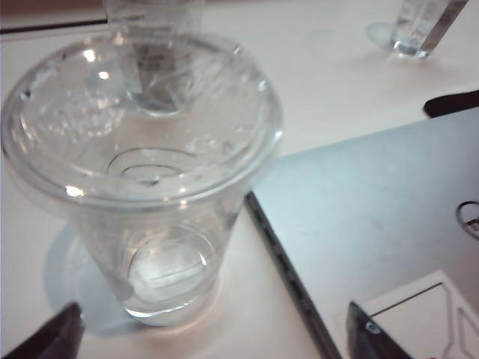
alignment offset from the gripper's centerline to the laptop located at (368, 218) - Right by 103 mm, down by 75 mm.
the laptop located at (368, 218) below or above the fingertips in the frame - Above.
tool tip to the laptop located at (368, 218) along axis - 154 mm.
